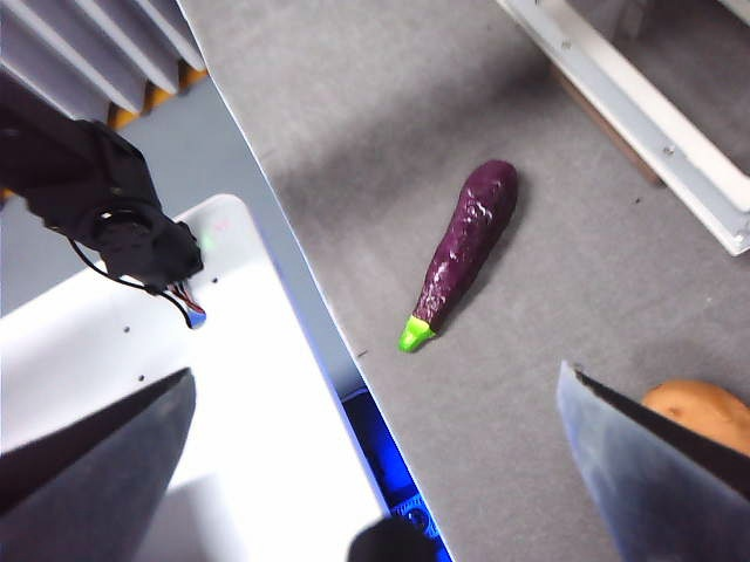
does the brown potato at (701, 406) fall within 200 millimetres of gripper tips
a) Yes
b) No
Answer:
b
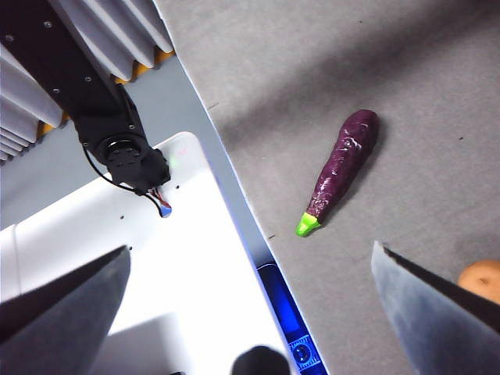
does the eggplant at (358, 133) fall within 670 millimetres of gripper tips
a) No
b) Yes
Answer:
b
